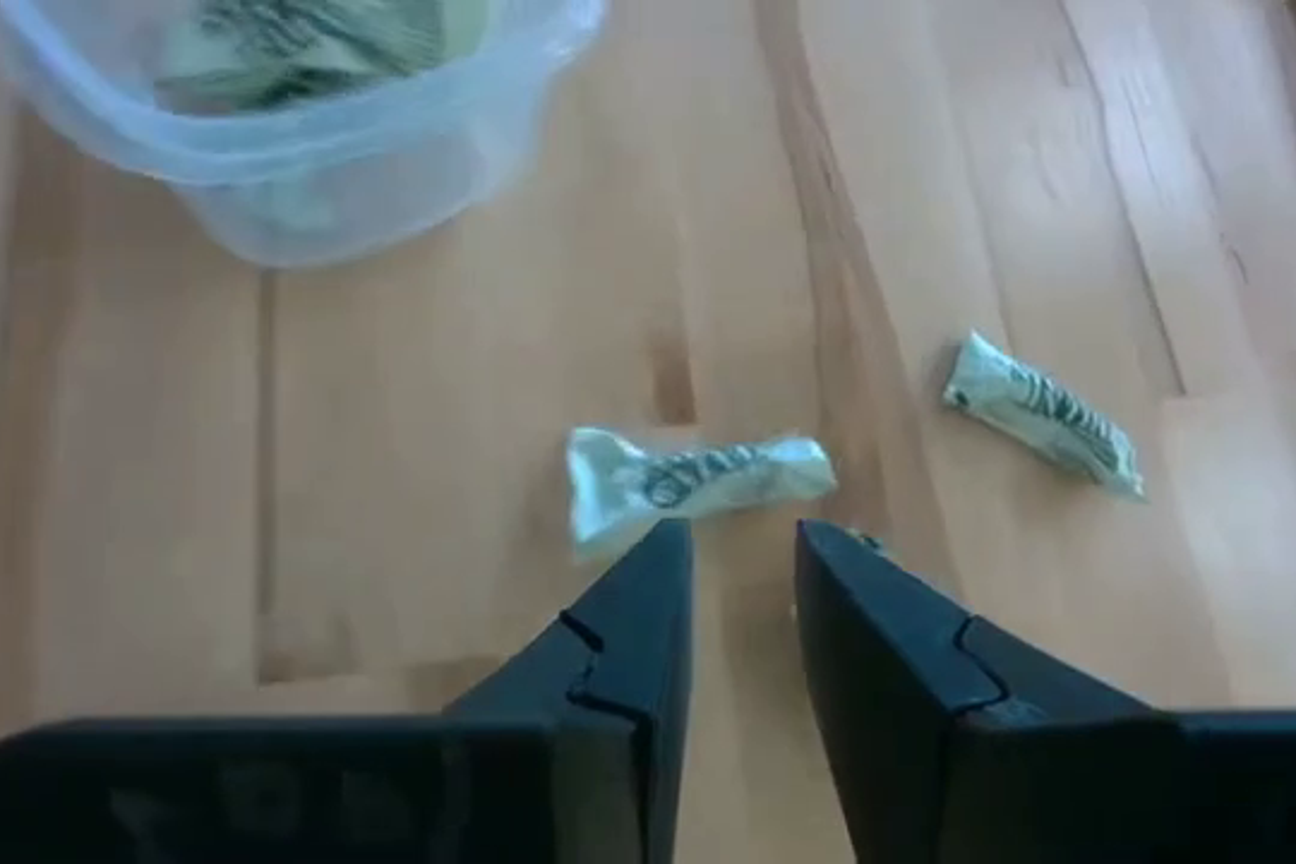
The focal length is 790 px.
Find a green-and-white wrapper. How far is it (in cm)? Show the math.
Position in the image: (1009, 394)
Opposite edges: (1036, 450), (1069, 392)
Span in pixels = √((1069 − 1036)² + (450 − 392)²) = 67 px
Actual span ≈ 1.6 cm
Depth = focal length × actual span ÷ span in pixels = 790 × 1.6 ÷ 67 = 18.9 cm
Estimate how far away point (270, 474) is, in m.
0.145
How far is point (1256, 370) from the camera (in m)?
0.227
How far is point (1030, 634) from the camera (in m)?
0.181
